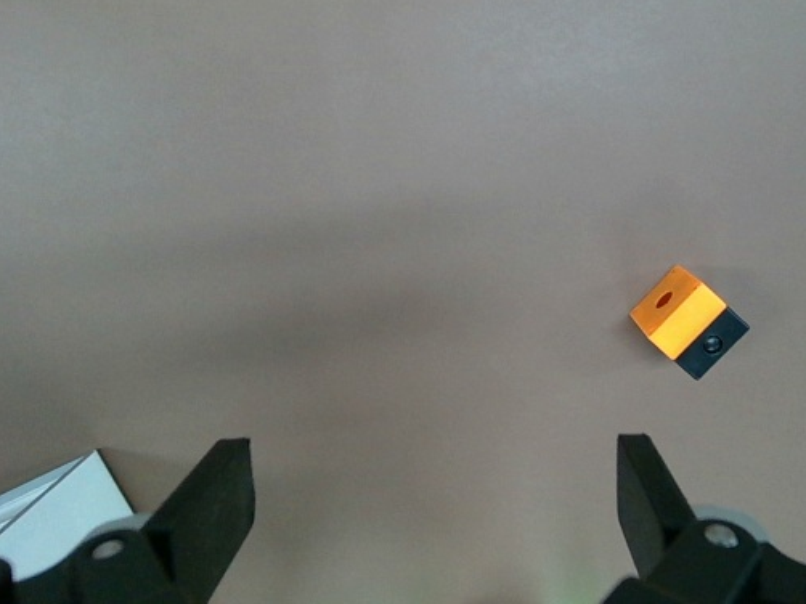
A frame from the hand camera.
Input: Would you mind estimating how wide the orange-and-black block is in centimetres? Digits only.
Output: 9
